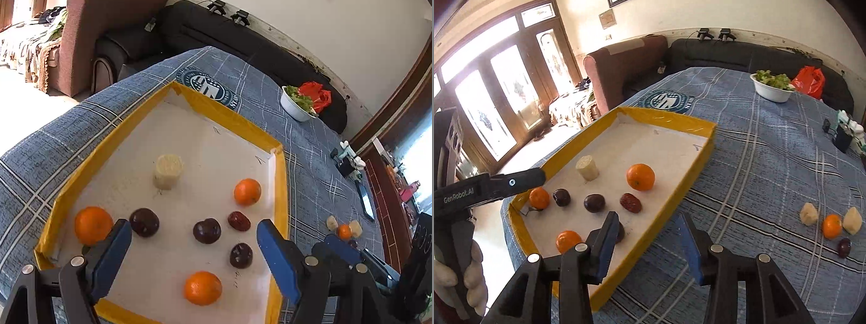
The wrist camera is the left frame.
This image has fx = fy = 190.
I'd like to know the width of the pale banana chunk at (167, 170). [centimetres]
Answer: roughly 3 cm
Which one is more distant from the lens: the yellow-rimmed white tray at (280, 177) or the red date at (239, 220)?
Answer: the yellow-rimmed white tray
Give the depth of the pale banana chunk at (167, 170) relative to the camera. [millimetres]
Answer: roughly 203 mm
